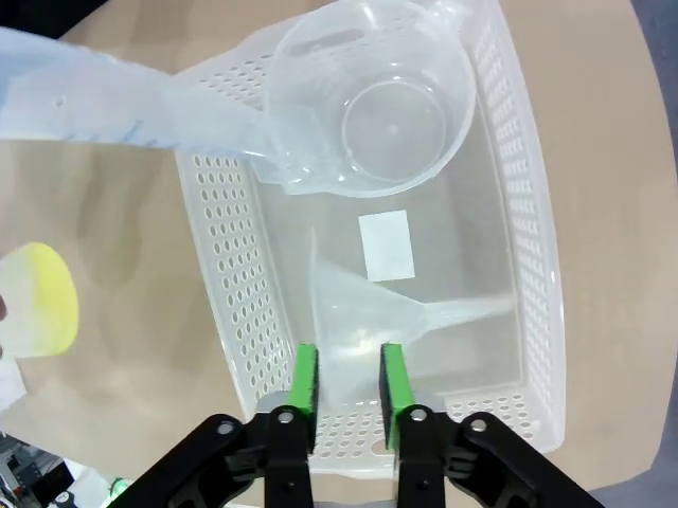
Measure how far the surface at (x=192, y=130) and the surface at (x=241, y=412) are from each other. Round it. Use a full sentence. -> The actual distance between the surface at (x=192, y=130) and the surface at (x=241, y=412) is close to 28 cm.
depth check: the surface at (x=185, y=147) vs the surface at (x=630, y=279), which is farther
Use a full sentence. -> In terms of distance to the camera, between the surface at (x=185, y=147) and the surface at (x=630, y=279) the larger belongs to the surface at (x=630, y=279).
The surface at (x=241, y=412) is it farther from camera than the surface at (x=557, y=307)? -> yes
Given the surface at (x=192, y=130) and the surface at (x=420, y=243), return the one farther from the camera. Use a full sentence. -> For the surface at (x=192, y=130) versus the surface at (x=420, y=243), the deeper object is the surface at (x=420, y=243).
